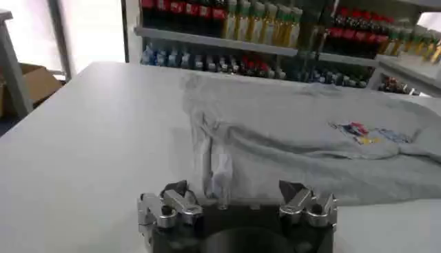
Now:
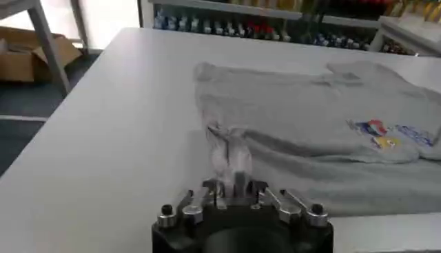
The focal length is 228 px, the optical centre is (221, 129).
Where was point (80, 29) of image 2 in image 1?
[64, 62]
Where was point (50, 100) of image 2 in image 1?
hidden
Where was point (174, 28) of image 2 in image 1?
[163, 62]
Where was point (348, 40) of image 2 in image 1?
[344, 77]
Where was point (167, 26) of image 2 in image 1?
[155, 60]
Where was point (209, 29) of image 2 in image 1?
[200, 63]
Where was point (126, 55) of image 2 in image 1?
[89, 97]
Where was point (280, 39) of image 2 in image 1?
[275, 76]
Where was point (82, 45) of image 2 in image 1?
[64, 77]
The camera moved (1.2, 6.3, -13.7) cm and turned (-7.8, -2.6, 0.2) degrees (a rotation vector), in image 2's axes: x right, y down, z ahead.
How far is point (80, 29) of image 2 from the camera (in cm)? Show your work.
In image 1: (64, 62)
Lens distortion: small
Corrected for the turn = (64, 62) rotated by (7.8, 2.6, -0.2) degrees = (71, 30)
Shift in x = 71 - 80 = -9 px, too small to triangulate
Estimated depth ≈ 184.0 cm
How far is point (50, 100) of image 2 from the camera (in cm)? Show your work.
In image 1: hidden, so can't triangulate
Estimated depth ≈ 152.0 cm
